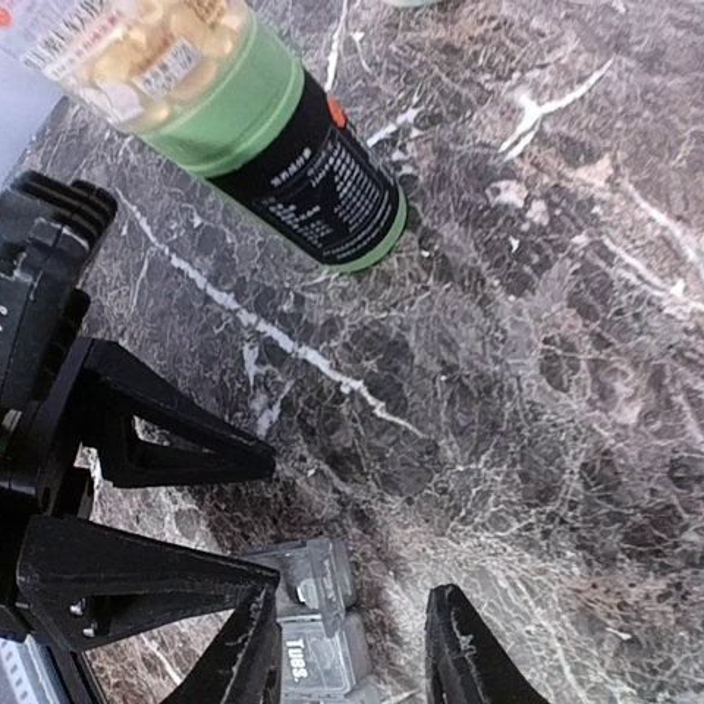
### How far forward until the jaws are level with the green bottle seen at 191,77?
~2.4in

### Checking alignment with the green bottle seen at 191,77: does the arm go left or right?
Left

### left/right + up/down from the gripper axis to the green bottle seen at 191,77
1.5in left / 4.0in up

